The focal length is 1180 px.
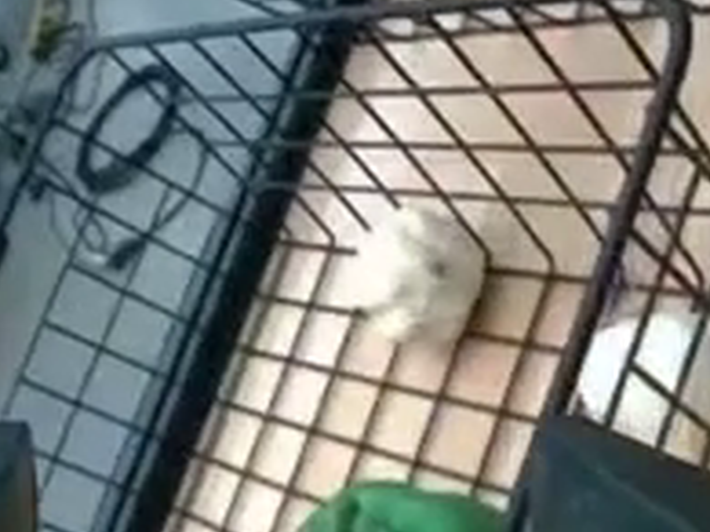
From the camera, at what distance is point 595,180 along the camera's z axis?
0.435m

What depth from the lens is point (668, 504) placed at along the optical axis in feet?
0.290

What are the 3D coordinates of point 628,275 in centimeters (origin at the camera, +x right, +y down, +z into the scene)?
(8.8, 0.3, 41.0)

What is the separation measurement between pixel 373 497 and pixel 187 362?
19.1 centimetres

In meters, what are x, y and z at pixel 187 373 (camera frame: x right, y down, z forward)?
(-0.076, 0.048, 0.517)

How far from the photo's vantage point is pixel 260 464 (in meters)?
0.486

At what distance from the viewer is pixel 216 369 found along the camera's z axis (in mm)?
523

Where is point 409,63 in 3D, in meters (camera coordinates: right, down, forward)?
(0.021, -0.088, 0.529)

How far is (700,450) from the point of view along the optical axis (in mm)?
346

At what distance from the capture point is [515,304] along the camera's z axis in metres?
0.434

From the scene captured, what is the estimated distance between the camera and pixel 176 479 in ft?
1.678

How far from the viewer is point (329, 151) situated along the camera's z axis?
0.538 m

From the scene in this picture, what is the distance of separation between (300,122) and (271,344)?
107mm

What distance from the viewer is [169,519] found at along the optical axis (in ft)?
1.671
